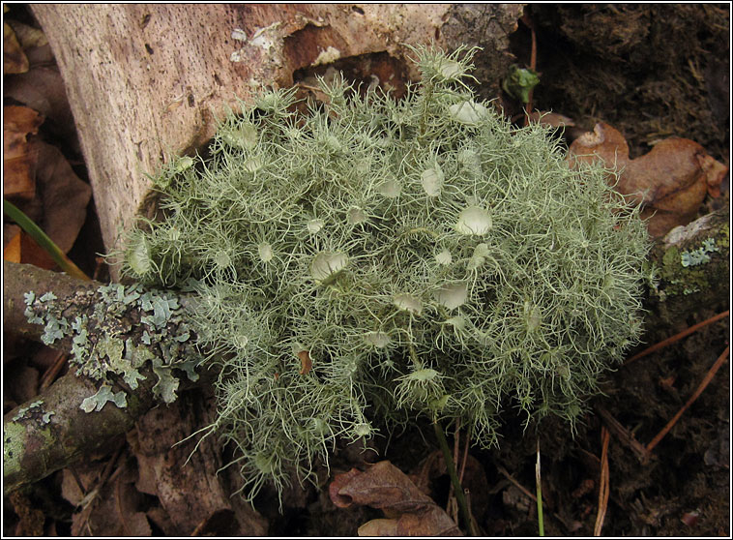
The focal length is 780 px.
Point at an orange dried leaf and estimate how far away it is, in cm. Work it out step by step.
Location: (656, 175)
Edge pixels: (574, 140), (718, 195)
Size in pixels = sqrt((718 - 574)^2 + (195 - 140)^2) = 154 px
Real size ≈ 3.1 cm
Distance = focal length * real size / size in pixels = 780 * 3.1 / 154 = 15.7 cm
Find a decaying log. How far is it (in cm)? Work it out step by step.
Location: (218, 66)
Edge pixels: (71, 105), (519, 8)
Size in pixels = sqrt((519 - 71)^2 + (105 - 8)^2) = 458 px
Real size ≈ 8.4 cm
Distance = focal length * real size / size in pixels = 780 * 8.4 / 458 = 14.3 cm
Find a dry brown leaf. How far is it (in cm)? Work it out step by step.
Location: (61, 196)
Edge pixels: (49, 144), (70, 249)
Size in pixels = sqrt((70 - 49)^2 + (249 - 144)^2) = 107 px
Real size ≈ 2.3 cm
Distance = focal length * real size / size in pixels = 780 * 2.3 / 107 = 16.8 cm
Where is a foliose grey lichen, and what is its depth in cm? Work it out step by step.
Location: (116, 340)
Edge pixels: (25, 315), (199, 361)
Size in pixels = sqrt((199 - 25)^2 + (361 - 315)^2) = 180 px
Real size ≈ 3.0 cm
Distance = focal length * real size / size in pixels = 780 * 3.0 / 180 = 13.0 cm
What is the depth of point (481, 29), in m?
0.149
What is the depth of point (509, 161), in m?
0.135
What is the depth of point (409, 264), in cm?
12.7
